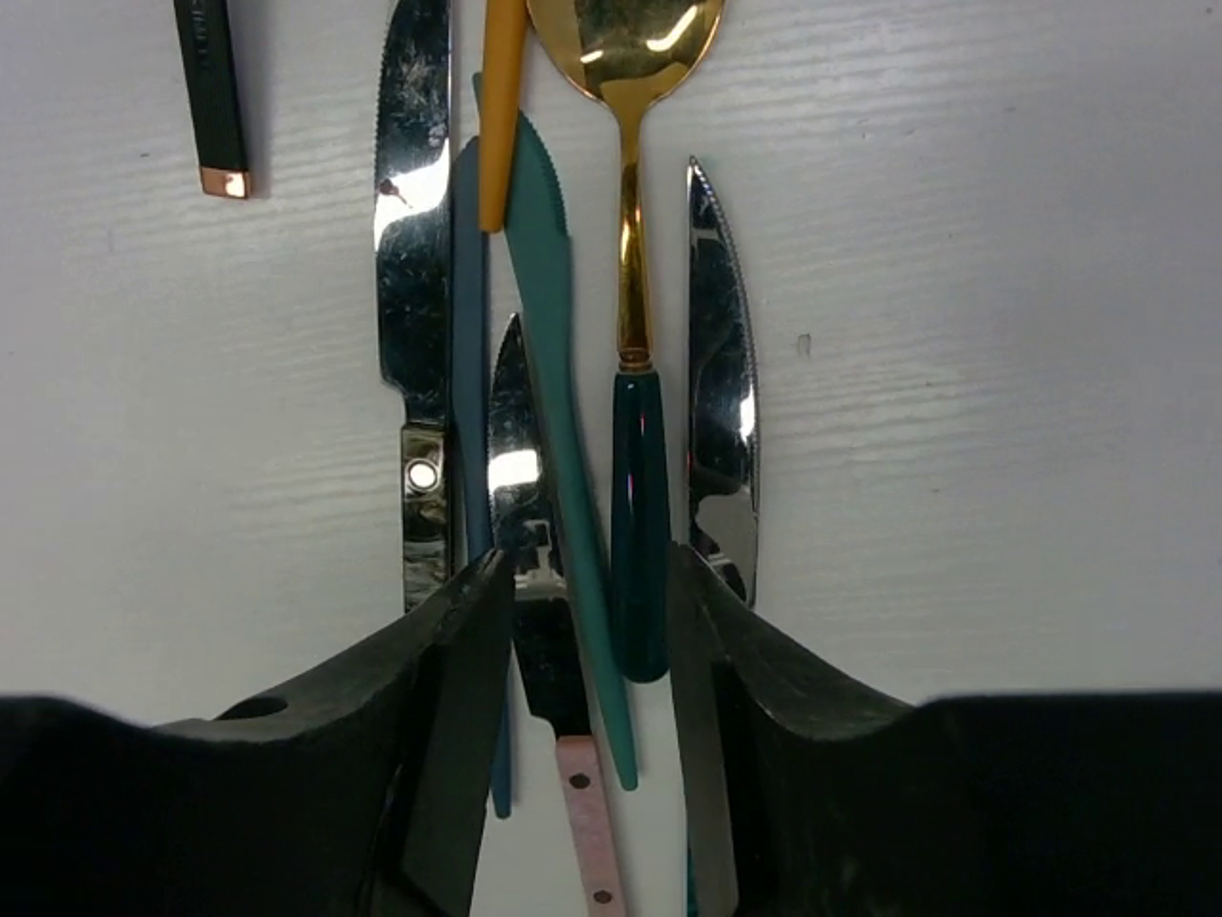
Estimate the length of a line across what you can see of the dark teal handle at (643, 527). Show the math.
Actual size: about 1.4 cm
Edge pixels: (611, 527), (669, 527)
Size in pixels = 669 - 611 = 58 px
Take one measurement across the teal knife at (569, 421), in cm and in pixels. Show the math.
Actual size: about 18.1 cm
Edge pixels: (518, 125), (634, 788)
Size in pixels = sqrt((634 - 518)^2 + (788 - 125)^2) = 673 px
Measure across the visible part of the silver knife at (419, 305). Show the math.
Actual size: about 1.7 cm
Edge pixels: (379, 305), (449, 305)
Size in pixels = 449 - 379 = 70 px
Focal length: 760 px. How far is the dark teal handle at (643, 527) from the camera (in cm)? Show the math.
Distance from the camera = focal length * actual size / size in pixels = 760 * 1.4 / 58 = 18.3 cm
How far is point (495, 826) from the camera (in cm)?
23.8
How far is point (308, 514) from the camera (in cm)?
20.4
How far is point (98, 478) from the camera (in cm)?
20.4
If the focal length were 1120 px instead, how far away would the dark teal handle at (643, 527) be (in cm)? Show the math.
Distance from the camera = focal length * actual size / size in pixels = 1120 * 1.4 / 58 = 27.0 cm
